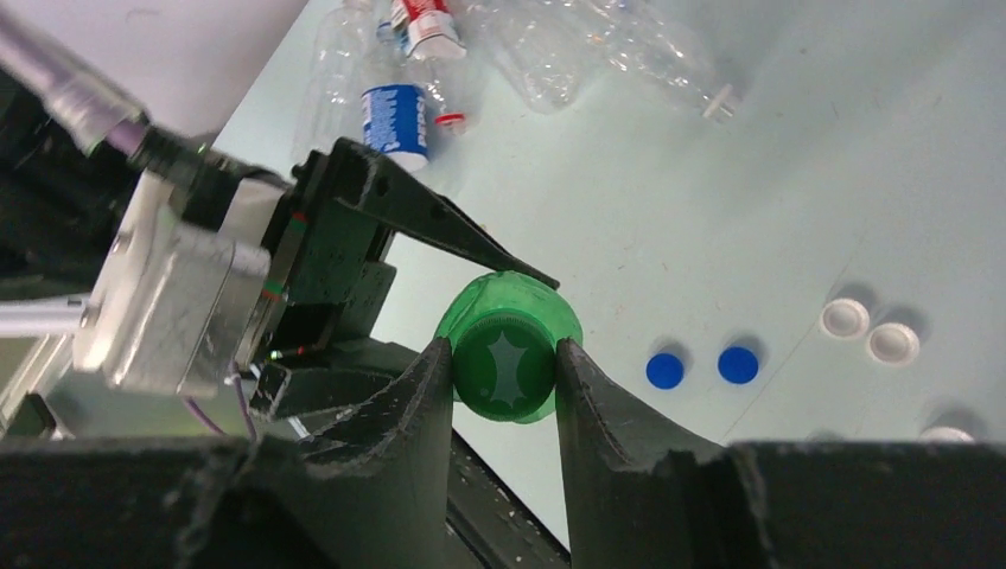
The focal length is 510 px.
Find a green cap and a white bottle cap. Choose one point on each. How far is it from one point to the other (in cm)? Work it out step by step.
Green cap: pixel (504, 352), depth ≈ 13.8 cm
White bottle cap: pixel (844, 320), depth ≈ 38.6 cm
Difference across the image ≈ 25.7 cm
Depth difference = 38.6 - 13.8 = 24.8 cm
Straight-line distance = sqrt(difference across the image^2 + depth difference^2) = sqrt(25.7^2 + 24.8^2) = 35.7 cm
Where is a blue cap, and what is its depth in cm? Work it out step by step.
Position in the image: (738, 360)
Edges: (718, 365), (758, 365)
Apparent span = 758 - 718 = 40 px
Physical span ≈ 3.0 cm
Depth = focal length * physical span / apparent span = 510 * 3.0 / 40 = 38.2 cm
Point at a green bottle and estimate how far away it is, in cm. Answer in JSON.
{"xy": [508, 319], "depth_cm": 13.9}
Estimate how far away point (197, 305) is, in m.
0.121
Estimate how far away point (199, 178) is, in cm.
11.9
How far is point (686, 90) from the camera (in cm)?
42.3
